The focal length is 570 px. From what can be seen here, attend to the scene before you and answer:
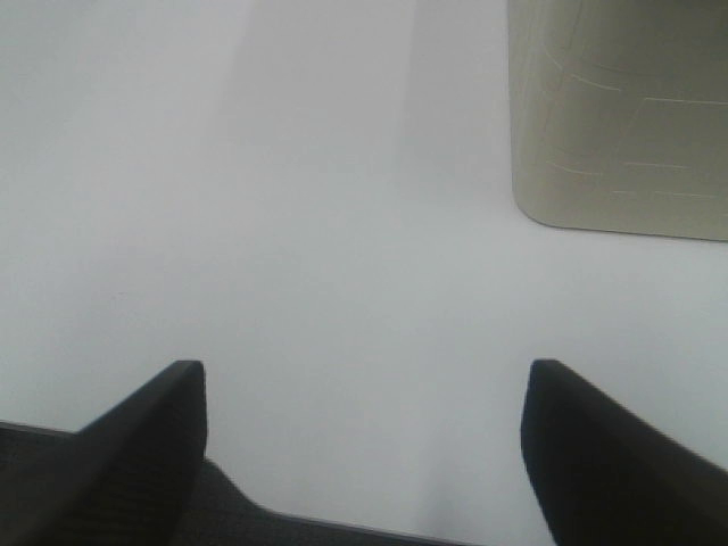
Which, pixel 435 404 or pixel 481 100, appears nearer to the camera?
pixel 435 404

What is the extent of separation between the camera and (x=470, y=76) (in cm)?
48.4

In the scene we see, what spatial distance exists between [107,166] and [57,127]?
0.064 m

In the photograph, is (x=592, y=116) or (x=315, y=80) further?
(x=315, y=80)

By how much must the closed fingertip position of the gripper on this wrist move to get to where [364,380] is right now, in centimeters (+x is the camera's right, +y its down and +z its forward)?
(0.0, 4.4, 21.6)

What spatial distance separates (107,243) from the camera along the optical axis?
0.391 meters

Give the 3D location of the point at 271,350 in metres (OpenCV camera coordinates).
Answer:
(-0.057, 0.059, 0.347)

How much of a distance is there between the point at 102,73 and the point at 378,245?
0.955 feet

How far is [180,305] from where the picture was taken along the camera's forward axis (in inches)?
14.35

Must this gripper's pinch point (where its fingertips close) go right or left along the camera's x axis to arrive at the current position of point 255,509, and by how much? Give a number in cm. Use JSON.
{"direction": "left", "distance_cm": 5.6}

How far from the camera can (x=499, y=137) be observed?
0.446 m

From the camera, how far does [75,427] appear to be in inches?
12.69

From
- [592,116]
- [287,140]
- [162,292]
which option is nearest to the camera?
[592,116]

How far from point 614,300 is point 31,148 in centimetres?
43.6

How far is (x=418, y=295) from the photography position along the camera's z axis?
36.8cm

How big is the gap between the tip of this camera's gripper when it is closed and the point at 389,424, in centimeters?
21.2

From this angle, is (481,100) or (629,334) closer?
(629,334)

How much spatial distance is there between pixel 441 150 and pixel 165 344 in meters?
0.242

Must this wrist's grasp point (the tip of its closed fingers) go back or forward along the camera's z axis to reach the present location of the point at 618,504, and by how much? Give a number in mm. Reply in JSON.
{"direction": "back", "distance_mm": 37}

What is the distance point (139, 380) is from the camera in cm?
33.7

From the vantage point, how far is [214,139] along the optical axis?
0.445 m

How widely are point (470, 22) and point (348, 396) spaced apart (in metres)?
0.369

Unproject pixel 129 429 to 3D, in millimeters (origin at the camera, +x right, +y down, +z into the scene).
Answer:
(-36, 27, 87)

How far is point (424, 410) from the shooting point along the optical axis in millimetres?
327

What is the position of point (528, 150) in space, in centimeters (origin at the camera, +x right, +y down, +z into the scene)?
(10.4, -6.5, 36.2)

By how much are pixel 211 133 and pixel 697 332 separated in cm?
36.7

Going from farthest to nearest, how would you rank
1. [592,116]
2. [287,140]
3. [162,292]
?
[287,140]
[162,292]
[592,116]
